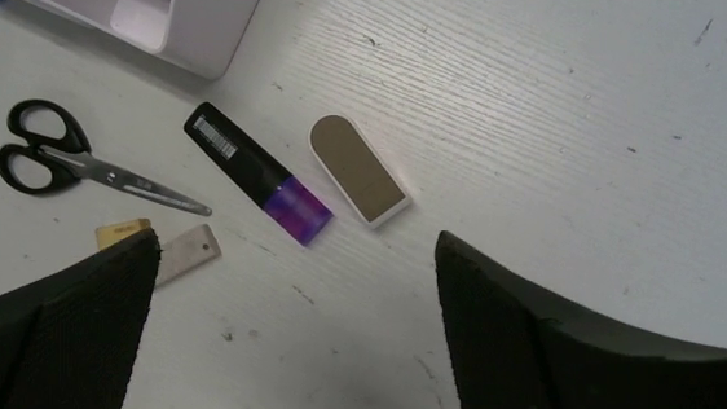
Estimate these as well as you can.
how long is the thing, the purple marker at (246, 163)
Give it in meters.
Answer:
0.106 meters.
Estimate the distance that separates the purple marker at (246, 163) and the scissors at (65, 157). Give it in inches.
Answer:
5.2 inches.
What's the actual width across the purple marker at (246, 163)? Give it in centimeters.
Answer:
2.6 centimeters.
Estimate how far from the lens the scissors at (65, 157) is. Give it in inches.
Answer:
13.2 inches.
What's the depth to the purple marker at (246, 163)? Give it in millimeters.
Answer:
297 millimeters.
